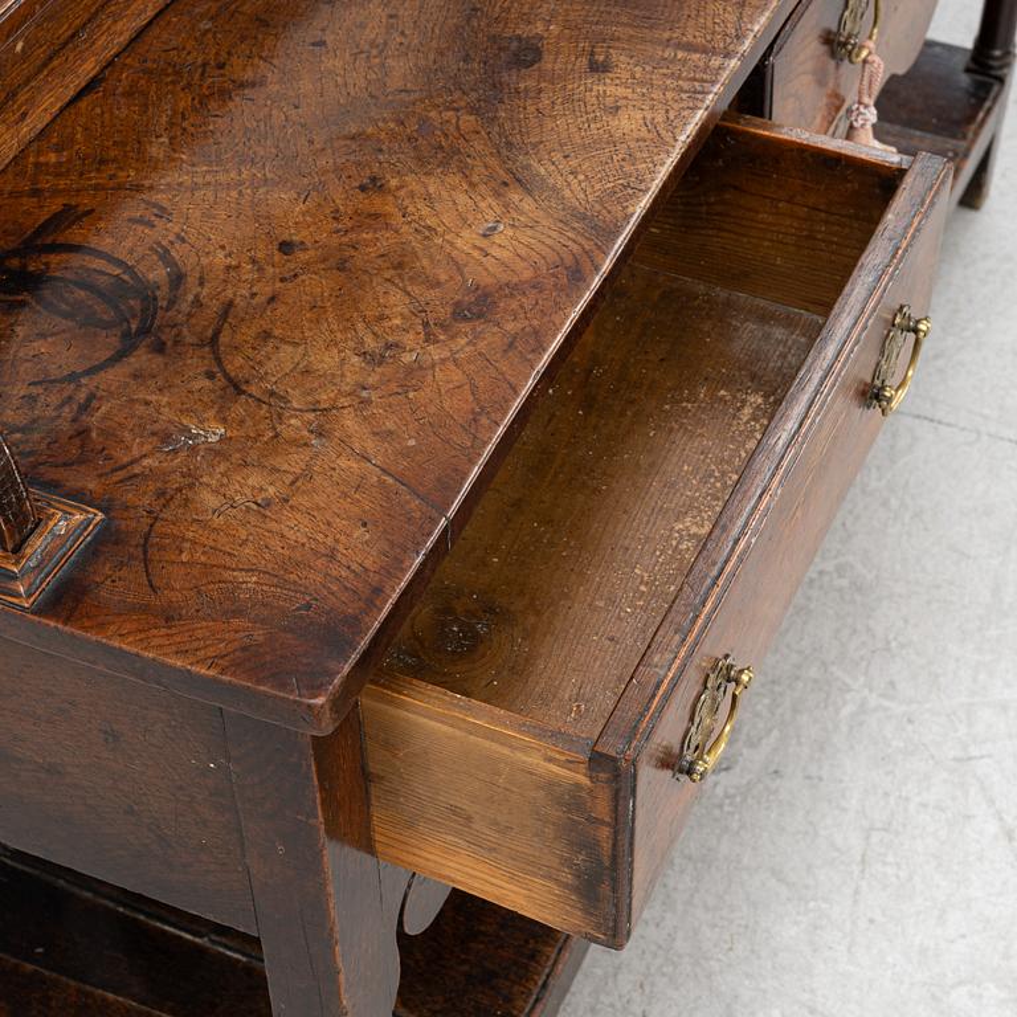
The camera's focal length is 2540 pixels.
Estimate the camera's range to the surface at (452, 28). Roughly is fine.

Roughly 1.9 metres from the viewpoint.

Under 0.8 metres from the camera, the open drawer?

no

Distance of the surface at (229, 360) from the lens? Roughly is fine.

Looks like 1.6 metres.

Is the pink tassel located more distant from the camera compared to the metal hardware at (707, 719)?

yes

